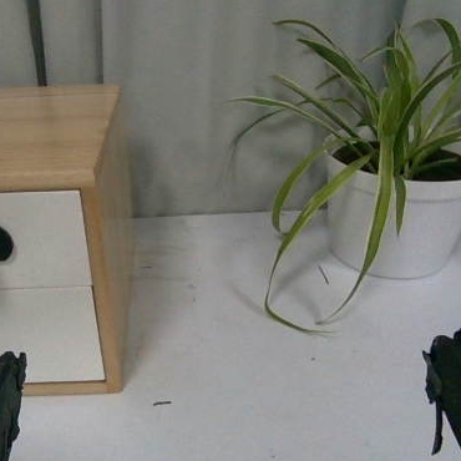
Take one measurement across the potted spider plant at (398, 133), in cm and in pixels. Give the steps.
True size ≈ 29.5 cm
Edges: (396, 26), (401, 277)
Size in pixels = √((401 - 396)² + (277 - 26)²) = 251 px
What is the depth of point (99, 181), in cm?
34.8
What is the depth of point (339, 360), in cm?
47.1
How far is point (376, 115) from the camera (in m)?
0.570
